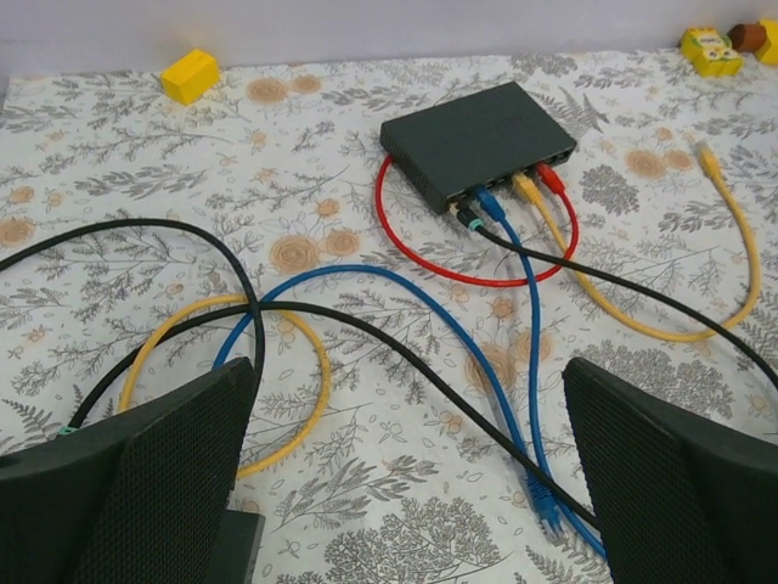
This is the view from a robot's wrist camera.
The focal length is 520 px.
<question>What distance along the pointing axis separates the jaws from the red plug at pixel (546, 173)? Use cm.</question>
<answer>31.3 centimetres</answer>
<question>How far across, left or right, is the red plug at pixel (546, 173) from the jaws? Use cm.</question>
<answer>right 11.9 centimetres</answer>
